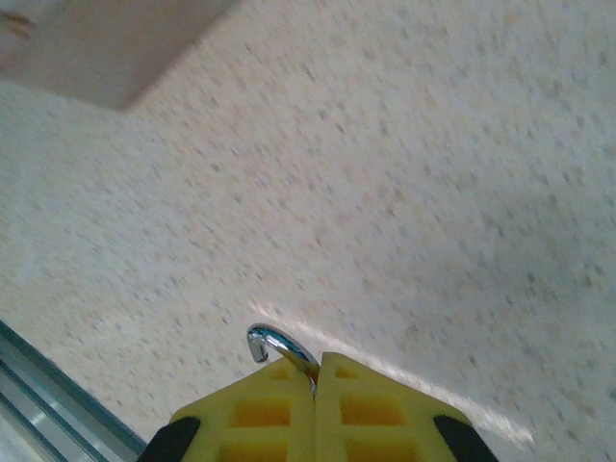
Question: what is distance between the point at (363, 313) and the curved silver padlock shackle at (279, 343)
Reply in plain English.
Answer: ~9.4 cm

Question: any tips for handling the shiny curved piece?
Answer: Grip it firmly, since smooth metal can slip or rotate in the jaws.

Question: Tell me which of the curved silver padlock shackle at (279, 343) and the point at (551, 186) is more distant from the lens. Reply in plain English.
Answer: The point at (551, 186) is the farther one.

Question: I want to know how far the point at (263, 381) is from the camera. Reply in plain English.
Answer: Estimated at 7.7 cm.

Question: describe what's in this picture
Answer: Yellow gripper fingers hold a shiny curved metal hook over a speckled beige surface, with a blurry pale object at the top left and a grey ridged edge at the bottom left.

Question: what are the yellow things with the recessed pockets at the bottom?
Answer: gripper fingers

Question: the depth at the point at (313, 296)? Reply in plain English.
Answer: Close to 18.7 cm.

